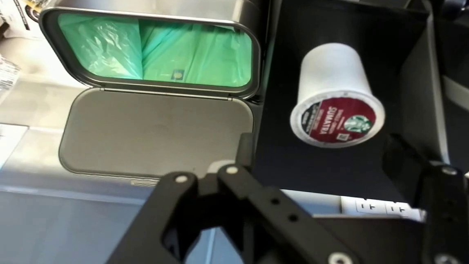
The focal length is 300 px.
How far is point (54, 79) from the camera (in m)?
0.555
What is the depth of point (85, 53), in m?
0.377
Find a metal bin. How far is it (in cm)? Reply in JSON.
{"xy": [183, 8], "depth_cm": 31.2}
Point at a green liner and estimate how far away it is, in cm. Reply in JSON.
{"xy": [195, 57], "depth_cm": 42.1}
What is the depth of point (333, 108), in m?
0.154
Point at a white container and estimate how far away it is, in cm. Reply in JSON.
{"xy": [337, 92], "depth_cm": 14.6}
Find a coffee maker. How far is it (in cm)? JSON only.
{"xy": [343, 169], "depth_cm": 27.9}
